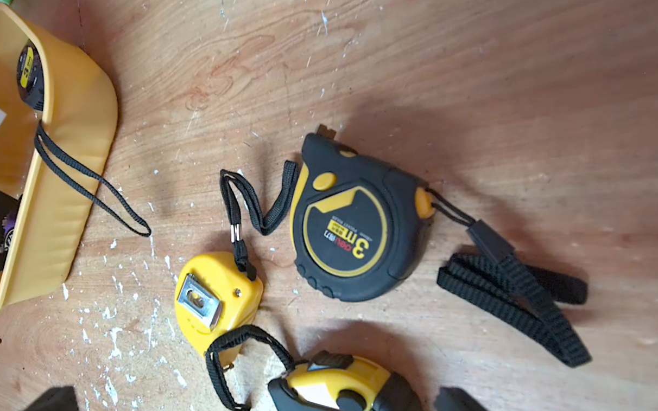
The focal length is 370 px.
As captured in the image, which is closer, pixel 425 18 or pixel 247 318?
pixel 425 18

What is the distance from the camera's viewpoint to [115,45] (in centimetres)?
28.8

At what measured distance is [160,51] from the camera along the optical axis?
26.3 centimetres

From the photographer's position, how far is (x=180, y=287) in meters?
0.23

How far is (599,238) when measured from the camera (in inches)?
6.21

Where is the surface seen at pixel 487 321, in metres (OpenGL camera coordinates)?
(0.066, -0.047, -0.174)

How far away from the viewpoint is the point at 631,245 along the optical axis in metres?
0.15

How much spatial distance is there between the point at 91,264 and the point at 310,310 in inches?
9.18

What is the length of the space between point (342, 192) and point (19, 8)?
1.563ft

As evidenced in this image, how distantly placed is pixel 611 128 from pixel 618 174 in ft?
0.05

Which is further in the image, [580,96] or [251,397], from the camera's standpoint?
[251,397]

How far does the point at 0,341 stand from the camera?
0.41 metres

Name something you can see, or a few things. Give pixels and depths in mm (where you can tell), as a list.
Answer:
- storage box (84, 111): 253 mm
- strap (89, 190)
- darker tape (29, 74): 286 mm

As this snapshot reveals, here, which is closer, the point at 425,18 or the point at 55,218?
the point at 425,18

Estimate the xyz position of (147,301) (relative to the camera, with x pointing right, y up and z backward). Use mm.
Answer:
(-148, -72, -273)

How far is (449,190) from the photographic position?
0.18 meters

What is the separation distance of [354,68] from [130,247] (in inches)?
8.78

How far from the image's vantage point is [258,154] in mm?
224
